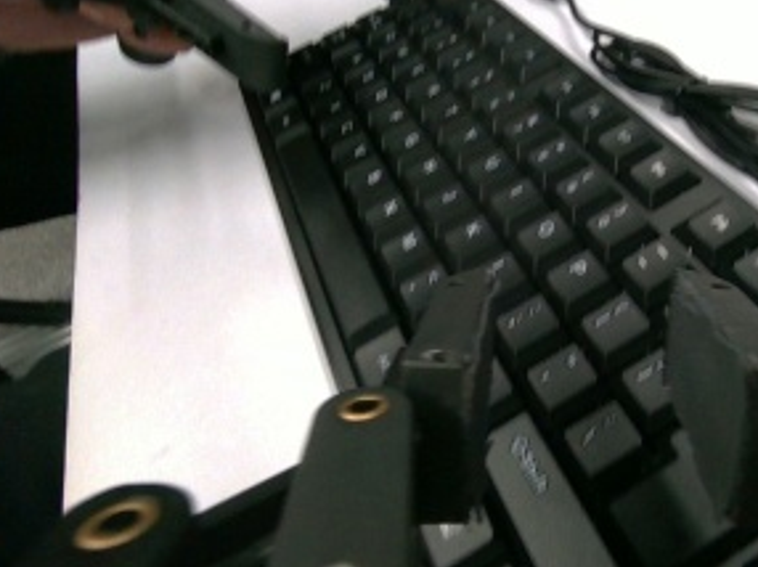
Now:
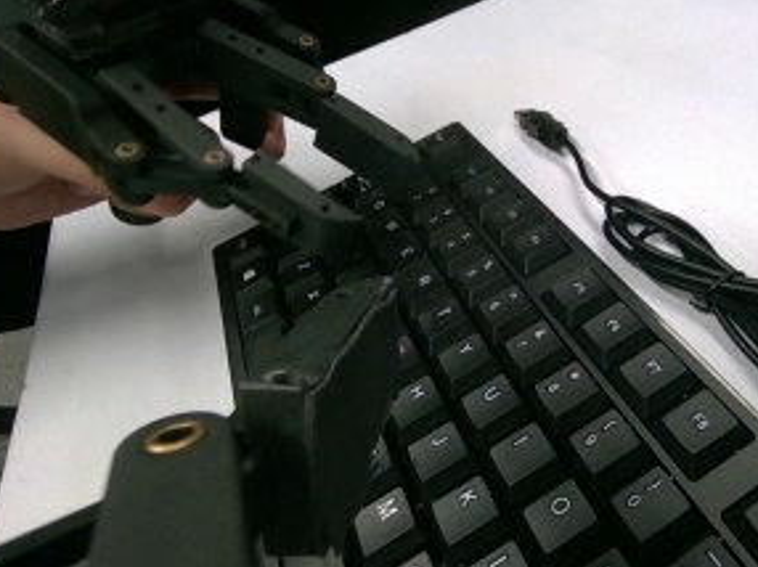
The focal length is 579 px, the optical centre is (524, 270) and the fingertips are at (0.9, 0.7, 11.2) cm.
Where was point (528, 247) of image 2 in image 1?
[524, 61]
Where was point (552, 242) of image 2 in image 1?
[545, 56]
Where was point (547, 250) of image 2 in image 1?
[540, 63]
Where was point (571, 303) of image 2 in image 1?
[559, 98]
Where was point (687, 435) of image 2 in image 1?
[649, 181]
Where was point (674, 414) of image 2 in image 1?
[639, 166]
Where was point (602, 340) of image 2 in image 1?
[584, 122]
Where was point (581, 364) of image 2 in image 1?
[566, 141]
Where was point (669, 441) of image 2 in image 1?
[634, 186]
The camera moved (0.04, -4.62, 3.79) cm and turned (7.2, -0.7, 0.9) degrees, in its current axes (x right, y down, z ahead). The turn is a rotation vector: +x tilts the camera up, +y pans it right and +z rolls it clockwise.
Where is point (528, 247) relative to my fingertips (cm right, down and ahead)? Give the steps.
Match in image 1: (524, 61)
Lens distortion: small
With the camera's turn undone = (524, 61) rotated by (-7.2, 0.7, -0.9) degrees = (528, 140)
Shift in y = 140 - 247 = -107 px
Pixels from centre = 140 - 270 = -130 px
Depth = (focal length * move down - pixels from centre * move ahead) / shift = (579 * (-4.62) - (-130) * 3.79) / (-107) = (-2674.98 - (-492.7)) / (-107) = -2182.28 / (-107) = 20.4 cm
Right of the camera = (x - centre x) * depth / focal length = (528 - 524) * 20.4 / 579 = 0.1 cm
Down from the camera = (y - centre y) * depth / focal length = (247 - 270) * 20.4 / 579 = -0.8 cm
Offset = (right, down, depth) - fingertips = (0.1, -0.8, 20.4) - (0.9, 0.7, 11.2) = (-0.8, -1.5, 9.2) cm
If I closed now, would that point be between the fingertips? no
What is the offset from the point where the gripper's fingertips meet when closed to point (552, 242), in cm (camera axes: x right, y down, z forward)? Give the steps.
Match in image 1: (545, 56)
Lens distortion: small
With the camera's turn undone = (545, 56) rotated by (-7.2, 0.7, -0.9) degrees = (549, 135)
Shift in y = 135 - 242 = -107 px
Pixels from centre = 135 - 270 = -135 px
Depth = (focal length * move down - pixels from centre * move ahead) / shift = (579 * (-4.62) - (-135) * 3.79) / (-107) = (-2674.98 - (-511.65)) / (-107) = -2163.33 / (-107) = 20.2 cm
Right of the camera = (x - centre x) * depth / focal length = (552 - 524) * 20.2 / 579 = 1.0 cm
Down from the camera = (y - centre y) * depth / focal length = (242 - 270) * 20.2 / 579 = -1.0 cm
Offset = (right, down, depth) - fingertips = (1.0, -1.0, 20.2) - (0.9, 0.7, 11.2) = (0.1, -1.7, 9.0) cm
If I closed now, would that point be between the fingertips? no
